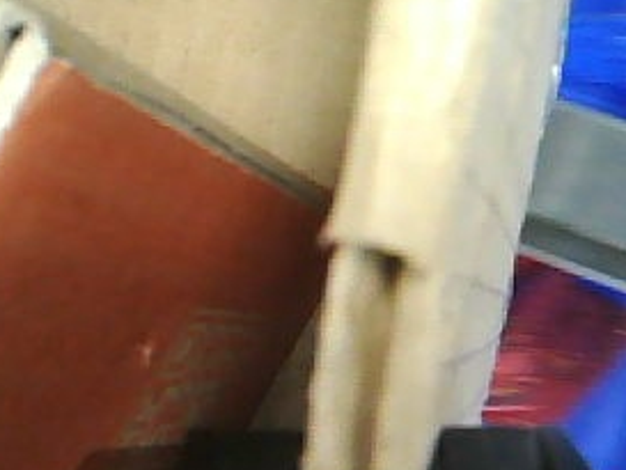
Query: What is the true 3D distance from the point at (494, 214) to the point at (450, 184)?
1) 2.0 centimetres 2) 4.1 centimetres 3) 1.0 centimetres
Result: 2) 4.1 centimetres
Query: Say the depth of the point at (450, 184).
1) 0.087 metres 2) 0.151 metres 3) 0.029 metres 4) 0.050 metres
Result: 1) 0.087 metres
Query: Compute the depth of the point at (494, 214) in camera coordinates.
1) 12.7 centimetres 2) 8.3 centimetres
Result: 1) 12.7 centimetres
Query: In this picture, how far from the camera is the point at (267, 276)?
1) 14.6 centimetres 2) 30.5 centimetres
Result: 1) 14.6 centimetres
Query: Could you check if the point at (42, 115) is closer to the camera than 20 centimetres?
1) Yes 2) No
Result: 1) Yes
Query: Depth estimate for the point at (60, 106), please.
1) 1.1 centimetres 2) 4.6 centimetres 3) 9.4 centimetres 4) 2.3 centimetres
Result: 3) 9.4 centimetres
